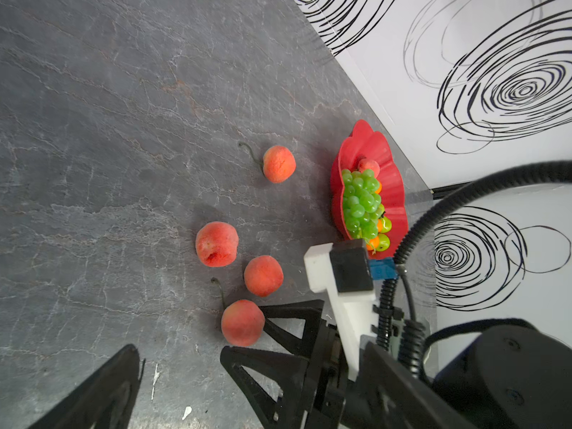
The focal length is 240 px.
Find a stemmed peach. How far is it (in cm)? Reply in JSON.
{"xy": [242, 322], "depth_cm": 22.9}
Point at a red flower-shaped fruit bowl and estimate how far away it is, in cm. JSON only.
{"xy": [376, 148], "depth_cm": 46.1}
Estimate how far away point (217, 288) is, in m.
0.254
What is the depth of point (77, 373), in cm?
17.4
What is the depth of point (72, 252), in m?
0.180
